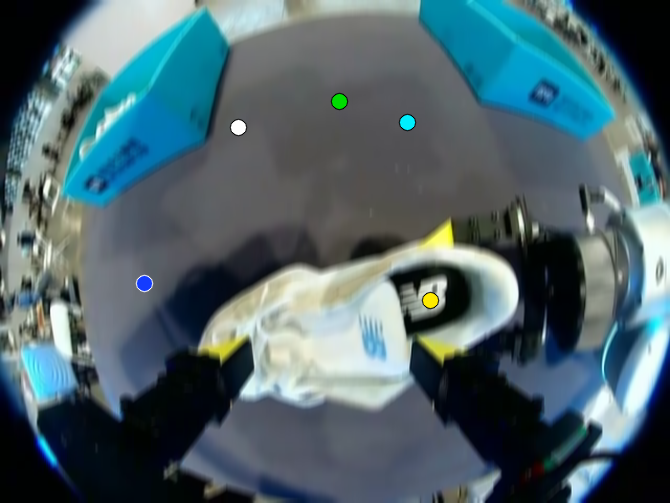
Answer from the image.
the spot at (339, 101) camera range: 24.0 cm.
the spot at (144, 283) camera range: 25.9 cm.
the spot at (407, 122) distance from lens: 22.8 cm.
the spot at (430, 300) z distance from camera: 17.8 cm.
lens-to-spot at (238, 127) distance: 25.4 cm.
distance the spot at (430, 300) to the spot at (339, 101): 26.2 cm.
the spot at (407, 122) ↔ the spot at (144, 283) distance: 44.9 cm.
